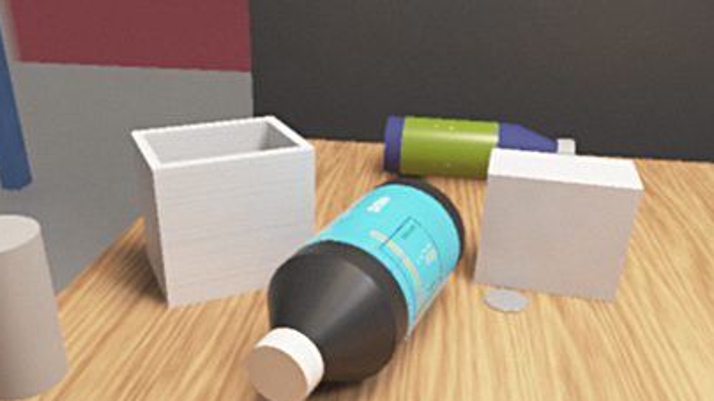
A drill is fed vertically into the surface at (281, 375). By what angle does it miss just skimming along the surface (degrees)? 0
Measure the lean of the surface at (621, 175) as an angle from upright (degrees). 89
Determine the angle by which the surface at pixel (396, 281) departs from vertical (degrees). 37
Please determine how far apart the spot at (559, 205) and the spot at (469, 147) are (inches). 7
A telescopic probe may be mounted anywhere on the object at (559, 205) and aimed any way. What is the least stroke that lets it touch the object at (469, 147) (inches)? 5
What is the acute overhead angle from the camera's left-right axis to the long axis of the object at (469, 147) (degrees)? 9
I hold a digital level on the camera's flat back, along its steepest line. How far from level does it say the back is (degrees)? 67
